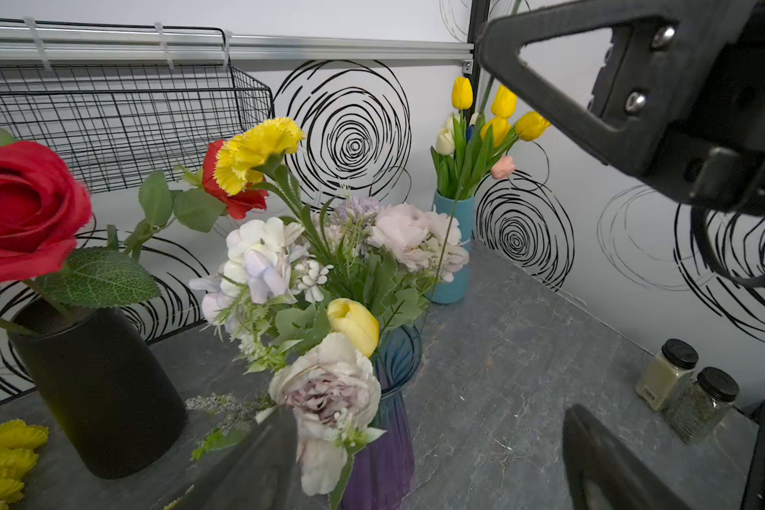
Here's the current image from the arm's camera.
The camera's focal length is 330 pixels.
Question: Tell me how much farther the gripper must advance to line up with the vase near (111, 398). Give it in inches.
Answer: 6.7 in in the pointing direction.

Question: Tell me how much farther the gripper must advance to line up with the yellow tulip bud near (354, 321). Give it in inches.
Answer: 4.1 in in the pointing direction.

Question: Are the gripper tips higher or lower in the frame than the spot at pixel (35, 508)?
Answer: The gripper tips are higher in the frame.

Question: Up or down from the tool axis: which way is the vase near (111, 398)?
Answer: The gripper should go down.

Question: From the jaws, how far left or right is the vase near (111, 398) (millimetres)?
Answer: About 336 mm left.

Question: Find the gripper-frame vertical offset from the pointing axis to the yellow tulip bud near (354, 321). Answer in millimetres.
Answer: It's 59 mm down in the gripper's frame.

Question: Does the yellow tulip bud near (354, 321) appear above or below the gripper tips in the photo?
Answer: The yellow tulip bud near (354, 321) appears above the gripper tips in the photo.

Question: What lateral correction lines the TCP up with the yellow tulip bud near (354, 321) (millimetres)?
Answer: It's 50 mm left.

